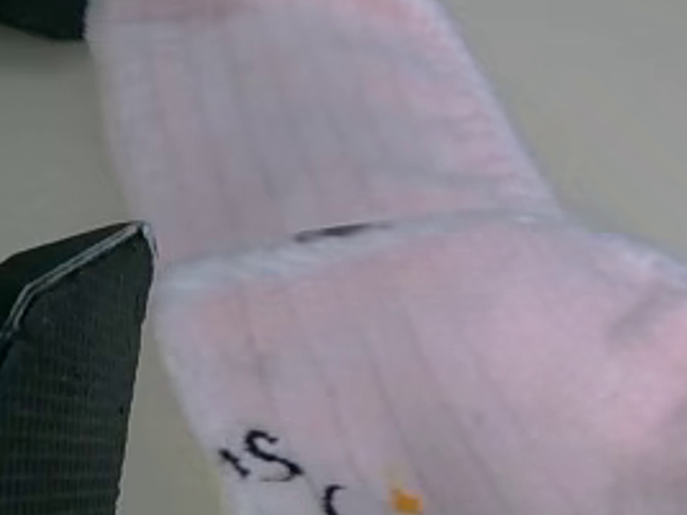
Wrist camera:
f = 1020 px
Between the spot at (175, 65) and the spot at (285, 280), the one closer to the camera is the spot at (285, 280).
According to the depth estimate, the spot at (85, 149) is 300 millimeters from the camera.
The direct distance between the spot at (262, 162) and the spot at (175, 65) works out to 56 millimeters.
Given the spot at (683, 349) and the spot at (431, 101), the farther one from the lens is the spot at (431, 101).
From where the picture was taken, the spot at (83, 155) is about 298 millimeters away.
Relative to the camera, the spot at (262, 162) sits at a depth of 302 millimeters.
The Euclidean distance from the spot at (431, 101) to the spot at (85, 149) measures 111 millimeters.
